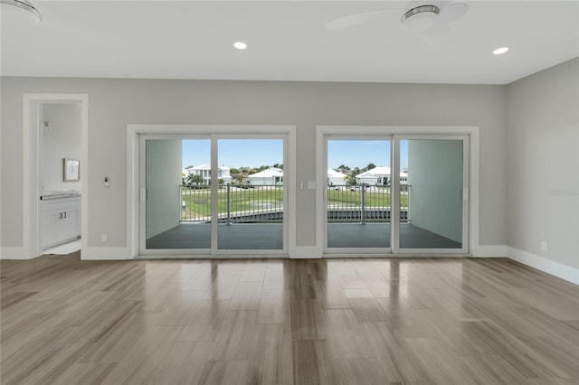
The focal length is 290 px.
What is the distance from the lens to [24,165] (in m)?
4.55

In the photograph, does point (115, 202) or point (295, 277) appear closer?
point (295, 277)

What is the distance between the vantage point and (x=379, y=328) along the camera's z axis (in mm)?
2457

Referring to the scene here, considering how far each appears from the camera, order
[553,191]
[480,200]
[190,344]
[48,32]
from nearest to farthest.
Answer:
[190,344] < [48,32] < [553,191] < [480,200]

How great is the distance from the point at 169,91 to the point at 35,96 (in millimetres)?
2044

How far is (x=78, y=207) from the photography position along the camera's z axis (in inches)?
234

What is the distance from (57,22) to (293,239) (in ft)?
12.5

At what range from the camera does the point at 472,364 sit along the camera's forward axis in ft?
6.52

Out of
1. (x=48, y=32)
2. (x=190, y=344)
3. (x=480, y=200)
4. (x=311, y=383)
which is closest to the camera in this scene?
(x=311, y=383)

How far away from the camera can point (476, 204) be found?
188 inches

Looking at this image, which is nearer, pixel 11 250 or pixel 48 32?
pixel 48 32

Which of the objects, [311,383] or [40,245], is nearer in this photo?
[311,383]

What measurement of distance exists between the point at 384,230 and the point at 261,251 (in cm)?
231

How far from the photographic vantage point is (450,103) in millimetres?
4730

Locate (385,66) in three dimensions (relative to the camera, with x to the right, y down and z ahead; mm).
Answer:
(1323, -1732, 4020)

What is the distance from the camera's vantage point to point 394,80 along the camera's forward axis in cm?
460

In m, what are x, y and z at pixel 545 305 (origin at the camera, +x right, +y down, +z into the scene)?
(2.59, 1.14, 2.95)

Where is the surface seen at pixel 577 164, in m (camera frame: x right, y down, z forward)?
(3.57, -0.35, 3.63)

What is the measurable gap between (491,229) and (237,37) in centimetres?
478

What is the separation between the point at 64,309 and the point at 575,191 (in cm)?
594

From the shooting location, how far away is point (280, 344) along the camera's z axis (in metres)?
2.23

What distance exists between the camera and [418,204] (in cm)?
498

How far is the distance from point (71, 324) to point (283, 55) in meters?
3.58
